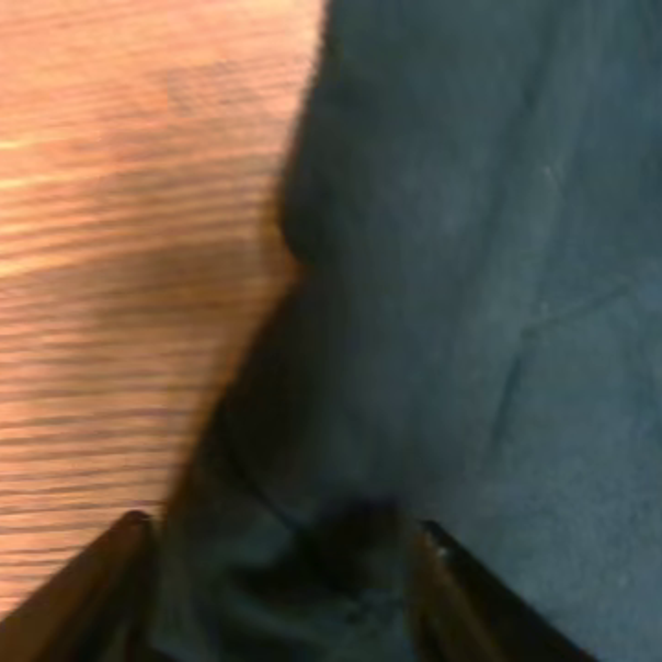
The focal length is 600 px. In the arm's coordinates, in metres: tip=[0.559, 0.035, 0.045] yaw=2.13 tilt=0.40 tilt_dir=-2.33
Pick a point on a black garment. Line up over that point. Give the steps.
Black garment: at (556, 374)
Where the gripper would land: (302, 463)
Gap right in the image ~ 0.057 m
Gap up in the image ~ 0.022 m
Image right, in the arm's axes = (cos(yaw), sin(yaw)) = (cos(2.13), sin(2.13)) = (-0.531, 0.848)
Image up, in the arm's axes = (-sin(yaw), cos(yaw)) = (-0.848, -0.531)
Move = gap right * image right + gap up * image up = 0.057 * (-0.531, 0.848) + 0.022 * (-0.848, -0.531) = (-0.049, 0.037) m
New position = tip + move = (0.559, 0.035) + (-0.049, 0.037) = (0.510, 0.072) m
Distance to move = sqrt((-0.049)**2 + 0.037**2) = 0.061 m
Lined up to begin with (within 0.02 m)? 0.061 >= 0.02, so no
